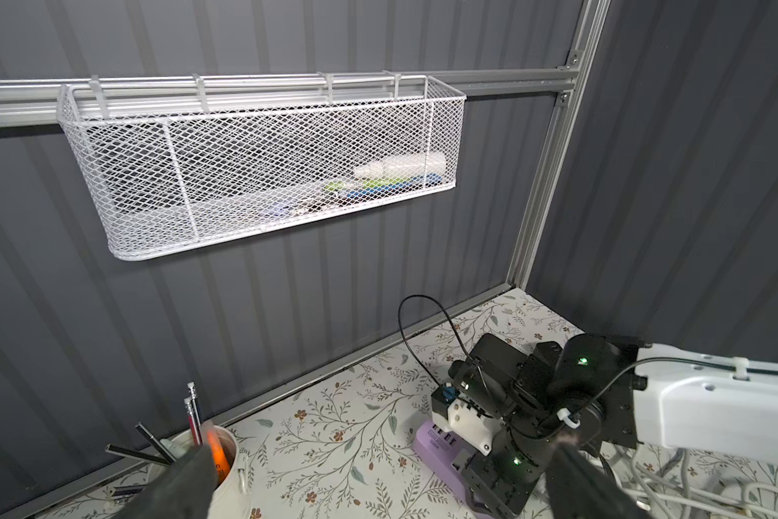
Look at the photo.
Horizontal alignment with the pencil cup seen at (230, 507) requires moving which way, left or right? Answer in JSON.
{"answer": "left"}
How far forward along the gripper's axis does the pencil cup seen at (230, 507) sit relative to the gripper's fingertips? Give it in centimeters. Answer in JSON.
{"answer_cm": 17.3}
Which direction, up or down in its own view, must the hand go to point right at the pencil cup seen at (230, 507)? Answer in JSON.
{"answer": "down"}
